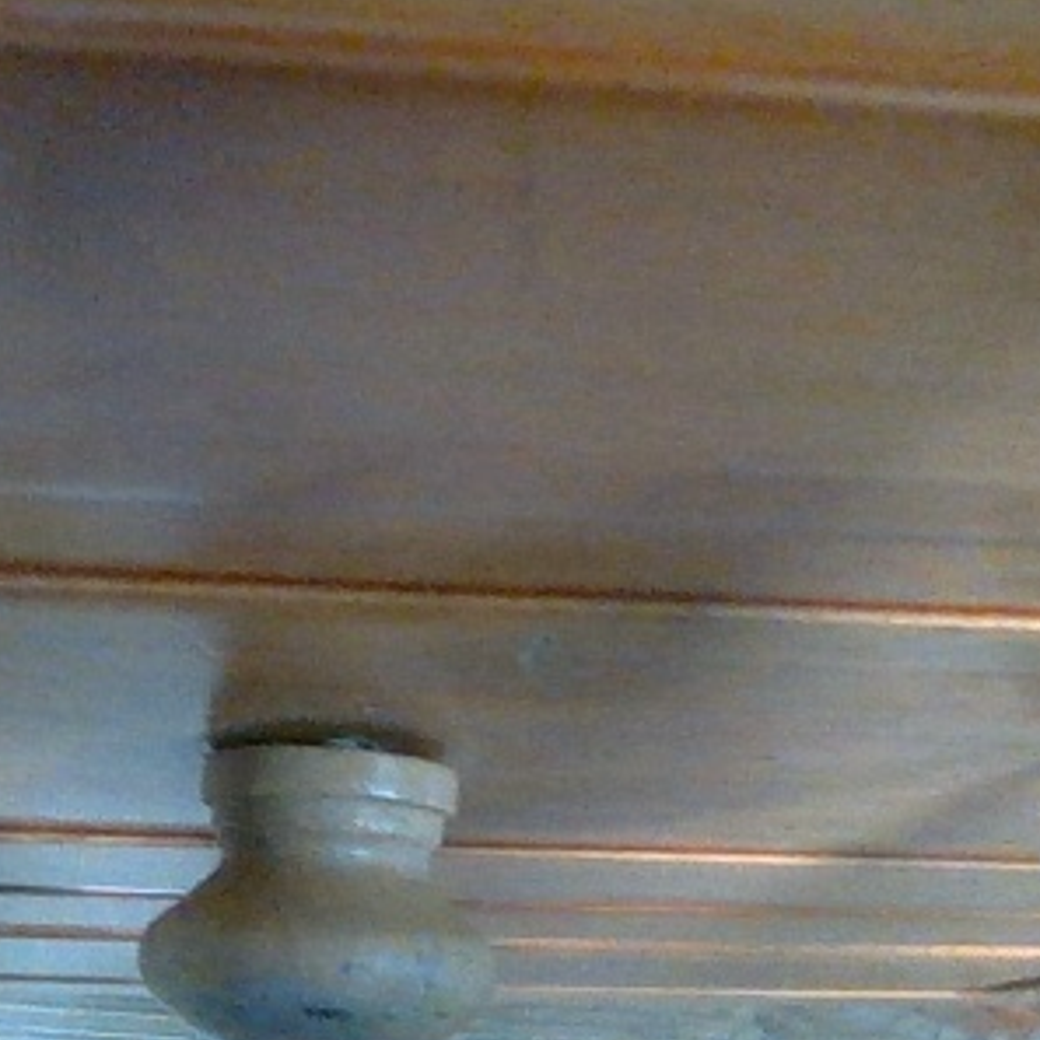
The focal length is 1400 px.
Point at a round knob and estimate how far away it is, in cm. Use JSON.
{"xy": [309, 912], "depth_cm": 9.2}
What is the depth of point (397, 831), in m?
0.096
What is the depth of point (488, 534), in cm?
6.9
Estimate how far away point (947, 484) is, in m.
0.066
